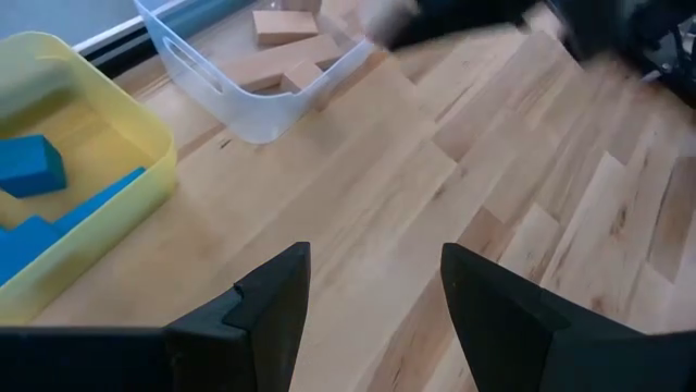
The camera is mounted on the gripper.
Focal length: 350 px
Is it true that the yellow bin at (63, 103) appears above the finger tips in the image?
Yes.

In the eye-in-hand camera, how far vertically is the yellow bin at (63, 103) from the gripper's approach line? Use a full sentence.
From the hand camera's perspective, the yellow bin at (63, 103) is offset from the gripper centerline by 3.3 cm up.

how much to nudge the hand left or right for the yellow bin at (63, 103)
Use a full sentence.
The arm's lateral step to align the jaws with the yellow bin at (63, 103) is 23.3 cm left.

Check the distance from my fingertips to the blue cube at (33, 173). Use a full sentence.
The gap between the jaw tips and the blue cube at (33, 173) is about 24.7 cm.

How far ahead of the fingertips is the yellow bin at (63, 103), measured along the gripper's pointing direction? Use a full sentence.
Along the gripper's pointing direction, the yellow bin at (63, 103) lies ahead of the fingertips by 18.1 cm.

